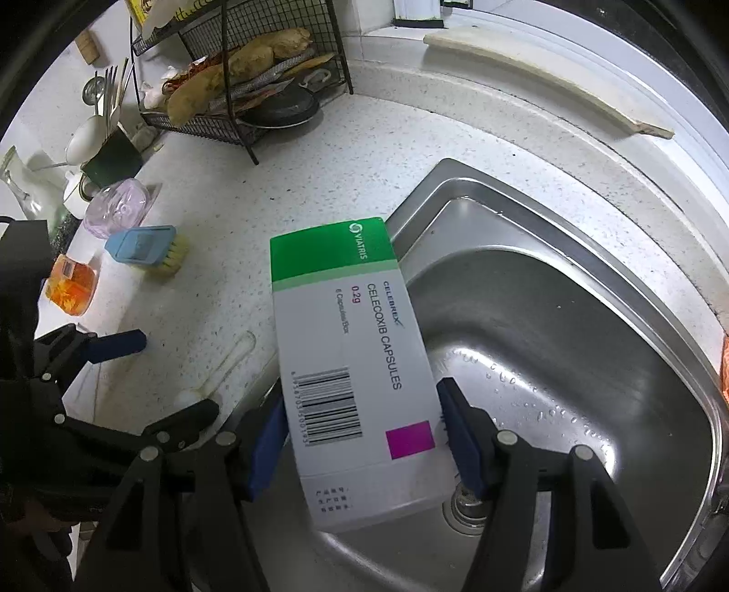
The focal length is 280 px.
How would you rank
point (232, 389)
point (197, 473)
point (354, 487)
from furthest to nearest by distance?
point (232, 389)
point (354, 487)
point (197, 473)

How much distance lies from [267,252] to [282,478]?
0.14 m

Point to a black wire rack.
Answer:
(241, 77)

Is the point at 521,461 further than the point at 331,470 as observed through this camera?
No

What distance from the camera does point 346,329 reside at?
111 millimetres

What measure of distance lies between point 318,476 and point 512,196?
0.683 ft

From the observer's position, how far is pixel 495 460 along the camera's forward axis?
0.07 m

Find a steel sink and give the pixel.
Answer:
(592, 319)

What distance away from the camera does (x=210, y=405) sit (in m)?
0.14

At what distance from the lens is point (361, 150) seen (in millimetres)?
208

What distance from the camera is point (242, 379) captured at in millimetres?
151

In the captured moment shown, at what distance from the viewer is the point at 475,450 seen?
73 mm

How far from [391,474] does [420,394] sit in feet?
0.11

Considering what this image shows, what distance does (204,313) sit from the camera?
0.552 ft

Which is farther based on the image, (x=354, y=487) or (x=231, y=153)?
(x=231, y=153)

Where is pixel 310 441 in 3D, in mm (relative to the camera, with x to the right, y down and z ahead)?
(-23, 50, 95)

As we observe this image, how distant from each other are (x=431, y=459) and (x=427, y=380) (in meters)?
0.03

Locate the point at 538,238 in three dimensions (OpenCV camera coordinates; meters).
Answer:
(0.121, -0.052, 0.167)

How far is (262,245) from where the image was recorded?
0.18 meters
